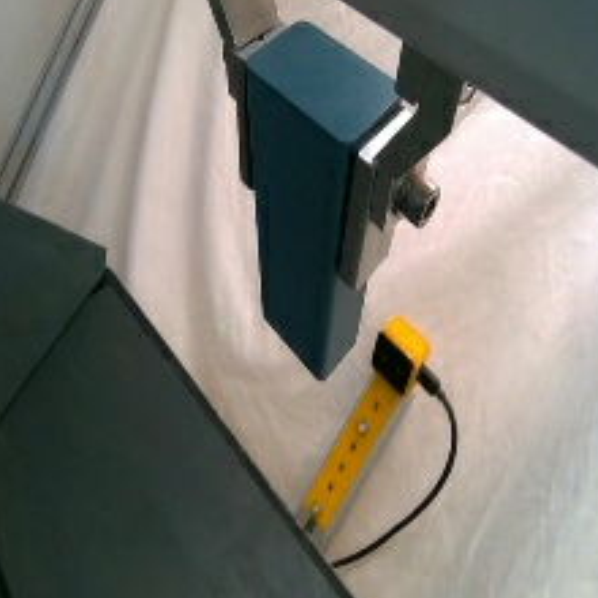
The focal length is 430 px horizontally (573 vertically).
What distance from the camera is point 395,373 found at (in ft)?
1.327

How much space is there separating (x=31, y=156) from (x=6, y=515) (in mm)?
623

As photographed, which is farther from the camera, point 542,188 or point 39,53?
point 39,53

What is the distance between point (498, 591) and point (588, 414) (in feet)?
0.439

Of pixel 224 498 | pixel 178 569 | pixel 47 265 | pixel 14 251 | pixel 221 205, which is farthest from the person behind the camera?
pixel 221 205

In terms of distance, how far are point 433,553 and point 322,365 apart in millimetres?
303

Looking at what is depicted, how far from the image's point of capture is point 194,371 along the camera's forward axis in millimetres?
570

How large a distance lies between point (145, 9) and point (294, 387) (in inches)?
23.31

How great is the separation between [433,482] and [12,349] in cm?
44.9

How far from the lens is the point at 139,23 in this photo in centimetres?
74.9

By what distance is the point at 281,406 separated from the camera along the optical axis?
519mm

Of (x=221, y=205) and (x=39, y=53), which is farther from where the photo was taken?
(x=39, y=53)

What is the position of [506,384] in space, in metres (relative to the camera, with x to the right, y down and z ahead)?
(0.202, 0.062, 0.419)

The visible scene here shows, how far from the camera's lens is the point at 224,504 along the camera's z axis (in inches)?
15.30

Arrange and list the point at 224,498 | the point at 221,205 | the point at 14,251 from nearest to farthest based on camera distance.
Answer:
the point at 224,498 < the point at 14,251 < the point at 221,205

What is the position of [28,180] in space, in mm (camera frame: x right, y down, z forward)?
(-527, -173, 802)

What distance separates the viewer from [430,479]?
17.58 inches

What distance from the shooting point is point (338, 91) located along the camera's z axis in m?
0.121

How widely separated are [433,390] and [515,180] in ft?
0.687

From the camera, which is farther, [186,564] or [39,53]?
[39,53]

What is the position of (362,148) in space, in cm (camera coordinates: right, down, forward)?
(1.7, -3.0, 11.3)

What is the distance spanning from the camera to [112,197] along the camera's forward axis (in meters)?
0.705

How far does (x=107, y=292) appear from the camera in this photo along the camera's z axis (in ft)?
1.710
